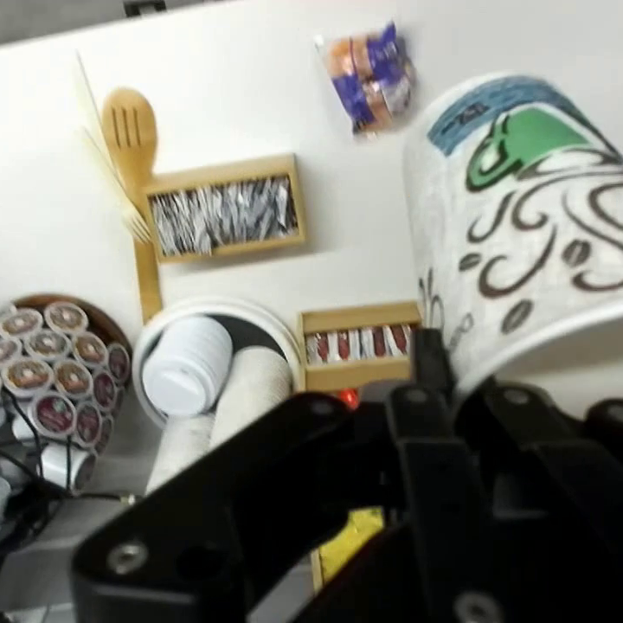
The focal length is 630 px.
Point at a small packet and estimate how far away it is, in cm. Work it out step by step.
Pixel: (369, 66)
Opposite edges: (356, 36), (392, 122)
Size in pixels = √((392 - 356)² + (122 - 36)²) = 93 px
Real size ≈ 9.9 cm
Depth = focal length × real size / size in pixels = 630 × 9.9 / 93 = 67.1 cm
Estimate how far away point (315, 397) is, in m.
0.127
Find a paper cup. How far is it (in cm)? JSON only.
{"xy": [584, 304], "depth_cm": 12.6}
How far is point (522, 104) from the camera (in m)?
0.183
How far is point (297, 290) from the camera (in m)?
0.833
